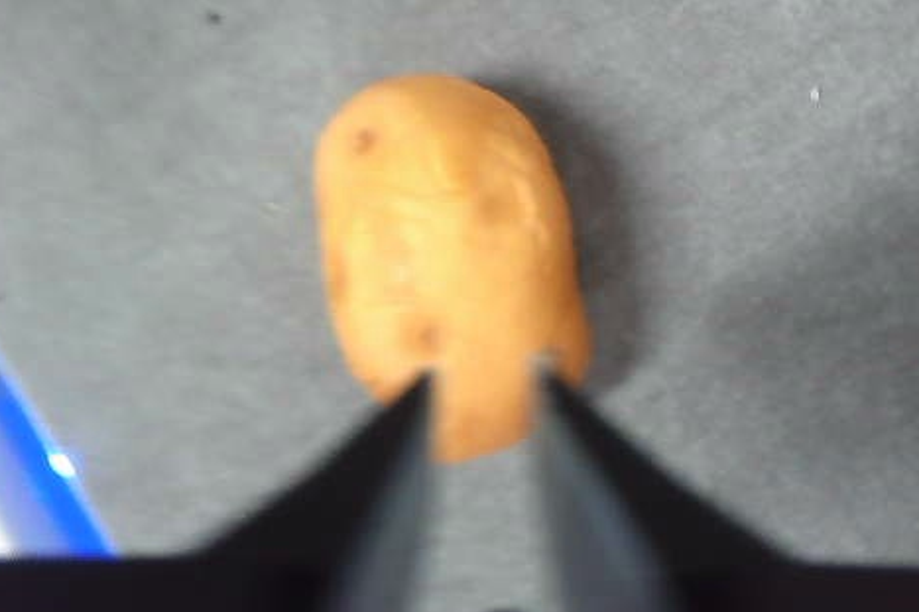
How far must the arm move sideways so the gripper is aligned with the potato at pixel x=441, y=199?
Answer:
left: 0.4 inches
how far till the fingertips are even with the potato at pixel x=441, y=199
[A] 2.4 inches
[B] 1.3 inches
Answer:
[A] 2.4 inches
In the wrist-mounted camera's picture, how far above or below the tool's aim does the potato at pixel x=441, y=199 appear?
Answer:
up: 0.3 inches
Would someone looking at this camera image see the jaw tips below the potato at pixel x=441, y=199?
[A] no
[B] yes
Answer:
[B] yes
